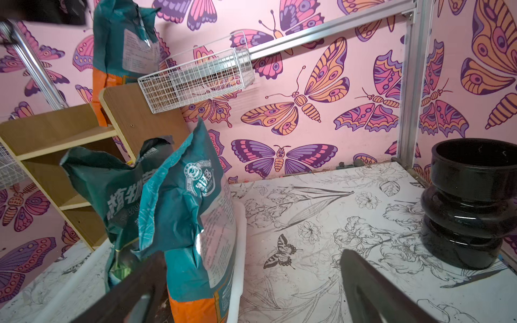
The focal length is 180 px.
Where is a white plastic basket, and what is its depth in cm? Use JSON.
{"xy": [218, 74], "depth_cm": 58.4}
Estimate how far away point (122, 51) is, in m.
0.40
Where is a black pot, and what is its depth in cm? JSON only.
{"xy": [467, 202], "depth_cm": 26.8}
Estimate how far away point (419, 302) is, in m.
0.28
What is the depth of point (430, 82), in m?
0.46
